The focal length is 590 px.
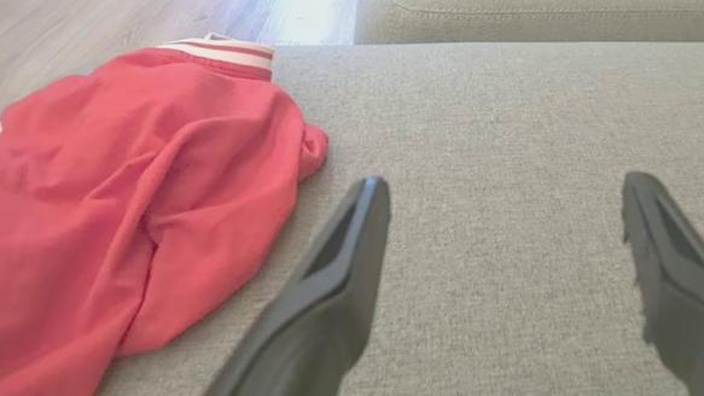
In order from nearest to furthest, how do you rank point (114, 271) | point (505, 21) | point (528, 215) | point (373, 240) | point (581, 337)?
point (373, 240)
point (581, 337)
point (114, 271)
point (528, 215)
point (505, 21)

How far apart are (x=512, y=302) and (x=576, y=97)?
0.572 ft

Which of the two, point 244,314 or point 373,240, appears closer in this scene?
point 373,240

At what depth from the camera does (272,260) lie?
274mm

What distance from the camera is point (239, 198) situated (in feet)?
0.89

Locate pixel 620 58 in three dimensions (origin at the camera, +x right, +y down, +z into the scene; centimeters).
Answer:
(19.8, -10.4, 40.5)

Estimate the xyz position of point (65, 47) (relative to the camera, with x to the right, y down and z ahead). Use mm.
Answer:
(-587, -320, 1378)

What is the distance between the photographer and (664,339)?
0.08m

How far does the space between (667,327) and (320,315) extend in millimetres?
47

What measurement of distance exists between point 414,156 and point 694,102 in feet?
0.60

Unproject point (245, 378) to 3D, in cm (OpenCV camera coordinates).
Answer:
(-1.1, 2.0, 7.4)

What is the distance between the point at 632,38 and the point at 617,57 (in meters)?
0.22

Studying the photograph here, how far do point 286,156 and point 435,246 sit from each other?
0.08 m

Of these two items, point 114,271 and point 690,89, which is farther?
point 690,89

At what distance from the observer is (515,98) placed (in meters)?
0.36

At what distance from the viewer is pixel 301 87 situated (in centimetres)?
40.3

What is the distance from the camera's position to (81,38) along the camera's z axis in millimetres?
1414

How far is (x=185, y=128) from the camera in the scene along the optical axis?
0.27 m

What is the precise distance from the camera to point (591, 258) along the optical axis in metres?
0.25

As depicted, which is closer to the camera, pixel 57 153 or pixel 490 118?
pixel 57 153

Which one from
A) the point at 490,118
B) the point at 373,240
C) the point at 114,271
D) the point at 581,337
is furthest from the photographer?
the point at 490,118

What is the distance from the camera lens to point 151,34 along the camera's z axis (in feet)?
4.61

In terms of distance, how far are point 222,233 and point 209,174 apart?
0.03 metres
